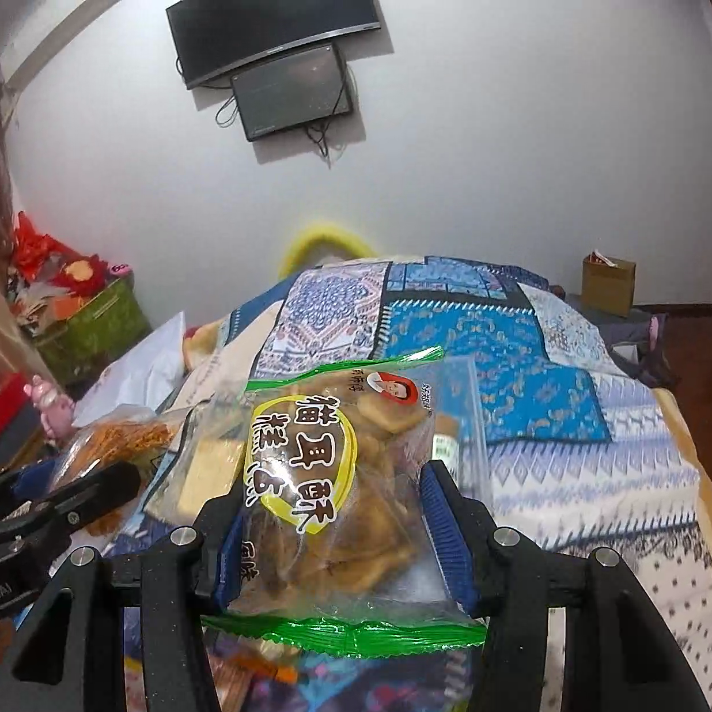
Tell me the width of the yellow label in the real world. -> 1.2 inches
